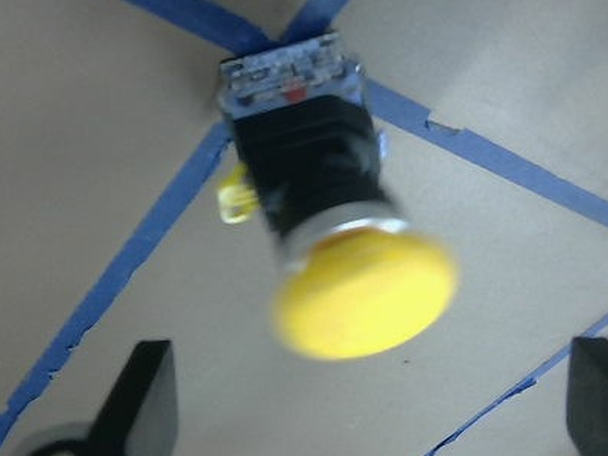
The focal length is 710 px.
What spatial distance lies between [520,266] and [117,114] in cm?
18.5

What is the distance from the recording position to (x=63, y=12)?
166 millimetres

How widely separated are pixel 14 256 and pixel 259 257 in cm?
7.9

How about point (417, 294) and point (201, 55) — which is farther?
point (201, 55)

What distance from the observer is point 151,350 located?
14.2 cm

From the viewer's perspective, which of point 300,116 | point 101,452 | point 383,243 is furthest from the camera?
point 300,116

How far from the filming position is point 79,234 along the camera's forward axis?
220mm

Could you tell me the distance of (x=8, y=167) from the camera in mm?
195

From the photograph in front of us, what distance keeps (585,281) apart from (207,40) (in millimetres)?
223

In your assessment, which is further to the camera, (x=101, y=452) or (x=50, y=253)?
(x=50, y=253)

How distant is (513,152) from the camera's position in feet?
0.801

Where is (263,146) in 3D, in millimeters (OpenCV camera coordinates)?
(-9, -19, 163)

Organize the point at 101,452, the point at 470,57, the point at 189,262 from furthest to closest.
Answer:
the point at 189,262 > the point at 470,57 > the point at 101,452

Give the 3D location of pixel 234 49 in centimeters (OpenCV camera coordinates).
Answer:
(-1.8, -4.7, 18.5)

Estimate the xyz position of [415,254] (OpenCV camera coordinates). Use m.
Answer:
(0.021, 0.005, 0.136)

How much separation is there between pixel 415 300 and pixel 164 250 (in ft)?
0.374

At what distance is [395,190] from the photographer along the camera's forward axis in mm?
244

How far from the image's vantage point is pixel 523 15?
0.660 feet

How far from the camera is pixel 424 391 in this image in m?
0.362

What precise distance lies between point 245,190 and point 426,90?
0.062 m

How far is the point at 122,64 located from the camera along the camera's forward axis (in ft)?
0.590

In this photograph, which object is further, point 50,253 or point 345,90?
point 50,253

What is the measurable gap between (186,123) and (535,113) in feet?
0.378
